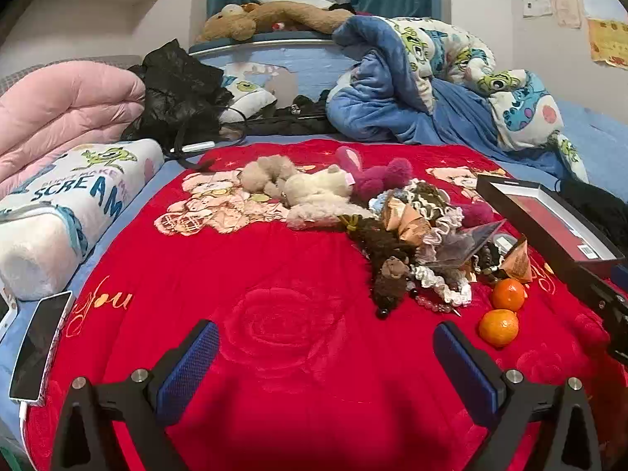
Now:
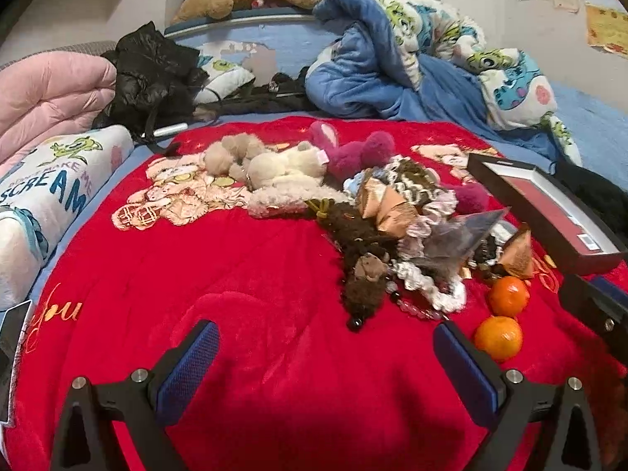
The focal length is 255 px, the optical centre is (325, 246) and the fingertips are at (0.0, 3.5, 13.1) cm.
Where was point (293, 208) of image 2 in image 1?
[327, 221]
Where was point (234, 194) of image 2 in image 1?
[271, 209]
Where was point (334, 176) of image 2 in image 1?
[360, 196]
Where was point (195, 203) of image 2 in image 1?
[236, 215]
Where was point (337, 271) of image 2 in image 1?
[366, 273]
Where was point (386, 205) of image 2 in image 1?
[406, 220]
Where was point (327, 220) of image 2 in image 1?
[356, 232]
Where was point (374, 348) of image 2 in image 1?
[397, 333]
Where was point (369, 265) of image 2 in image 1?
[393, 266]
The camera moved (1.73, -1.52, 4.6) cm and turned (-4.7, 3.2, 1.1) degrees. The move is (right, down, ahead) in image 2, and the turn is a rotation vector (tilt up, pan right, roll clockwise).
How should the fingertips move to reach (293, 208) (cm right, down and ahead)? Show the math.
In image 1: (327, 221)
Lens distortion: small
Corrected for the turn = (327, 221) rotated by (4.7, -3.2, -1.1) degrees = (312, 200)
Shift in x = 312 - 293 = 19 px
Pixels from centre = 312 - 325 = -13 px
Depth = (focal length * move right - pixels from centre * move ahead) / shift = (255 * 1.73 - (-13) * 4.6) / 19 = (441.15 - (-59.8)) / 19 = 500.95 / 19 = 26.4 cm
Right of the camera = (x - centre x) * depth / focal length = (293 - 325) * 26.4 / 255 = -3.3 cm
Down from the camera = (y - centre y) * depth / focal length = (208 - 246) * 26.4 / 255 = -3.9 cm
Offset = (right, down, depth) - fingertips = (-3.3, -3.9, 26.4) - (0.0, 3.5, 13.1) = (-3.3, -7.4, 13.3) cm
Between the fingers? no
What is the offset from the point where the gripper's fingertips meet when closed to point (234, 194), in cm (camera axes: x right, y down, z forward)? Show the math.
In image 1: (271, 209)
Lens distortion: too large to triangulate
Depth by eye ~ 31.8 cm
Right of the camera ~ -12.1 cm
Down from the camera ~ -6.9 cm
Offset = (right, down, depth) - fingertips = (-12.1, -6.9, 31.8) - (0.0, 3.5, 13.1) = (-12.1, -10.4, 18.7) cm
Between the fingers? no
